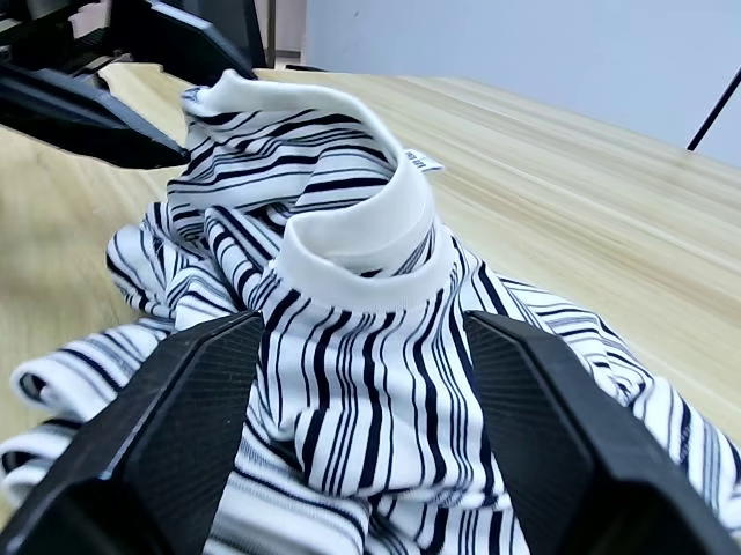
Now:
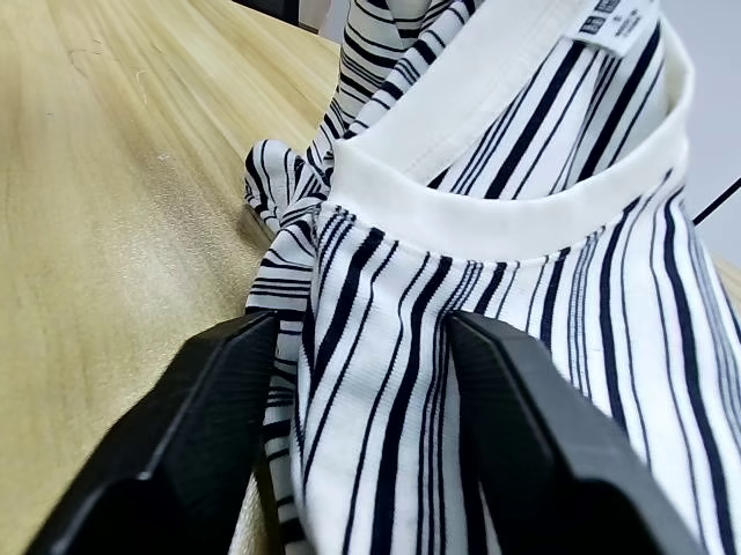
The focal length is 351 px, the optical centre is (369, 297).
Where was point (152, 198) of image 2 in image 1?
[89, 234]
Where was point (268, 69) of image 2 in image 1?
hidden
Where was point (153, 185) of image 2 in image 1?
[91, 226]
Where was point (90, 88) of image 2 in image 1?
[55, 171]
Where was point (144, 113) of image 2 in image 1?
[92, 178]
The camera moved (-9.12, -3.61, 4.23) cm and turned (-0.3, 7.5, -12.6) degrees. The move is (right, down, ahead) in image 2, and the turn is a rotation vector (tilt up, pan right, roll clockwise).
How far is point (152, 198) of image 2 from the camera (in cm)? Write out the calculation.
In image 1: (89, 234)
Lens distortion: small
Corrected for the turn = (89, 234) rotated by (0.3, -7.5, 12.6) degrees = (29, 152)
Shift in x = 29 - 152 = -123 px
Pixels from centre = 29 - 369 = -340 px
Depth = (focal length * move right - pixels from centre * move ahead) / shift = (351 * (-9.12) - (-340) * 4.23) / (-123) = (-3201.12 - (-1438.2)) / (-123) = -1762.92 / (-123) = 14.3 cm
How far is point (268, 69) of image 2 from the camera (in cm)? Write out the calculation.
In image 1: hidden, so can't triangulate
Depth by eye ≈ 33.4 cm
